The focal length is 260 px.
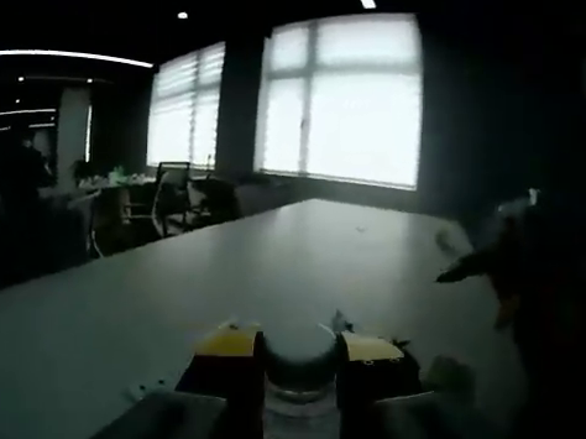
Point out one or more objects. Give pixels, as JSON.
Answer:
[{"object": "water bottle", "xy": [299, 416]}]

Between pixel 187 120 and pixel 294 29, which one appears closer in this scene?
pixel 294 29

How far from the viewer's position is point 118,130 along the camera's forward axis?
13.166ft

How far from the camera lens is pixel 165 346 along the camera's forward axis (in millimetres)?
408

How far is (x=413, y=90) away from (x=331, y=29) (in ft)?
3.769

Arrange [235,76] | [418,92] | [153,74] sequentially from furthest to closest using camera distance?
[153,74], [235,76], [418,92]

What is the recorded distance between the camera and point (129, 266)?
0.701m

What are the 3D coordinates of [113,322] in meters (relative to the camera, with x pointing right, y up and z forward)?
(-0.396, -0.225, 0.442)

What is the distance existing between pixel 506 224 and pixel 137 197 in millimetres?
3497

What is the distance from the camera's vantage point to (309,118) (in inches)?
102.94

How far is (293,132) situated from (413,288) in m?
2.422

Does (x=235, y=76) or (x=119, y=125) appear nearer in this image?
(x=235, y=76)

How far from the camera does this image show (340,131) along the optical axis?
8.100 feet

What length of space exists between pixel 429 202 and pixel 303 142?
1.425 metres

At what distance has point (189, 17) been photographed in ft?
7.976

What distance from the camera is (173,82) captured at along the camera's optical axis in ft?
11.903

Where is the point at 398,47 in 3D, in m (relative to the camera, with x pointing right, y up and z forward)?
(0.976, 1.630, 1.943)

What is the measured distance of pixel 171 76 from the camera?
143.55 inches
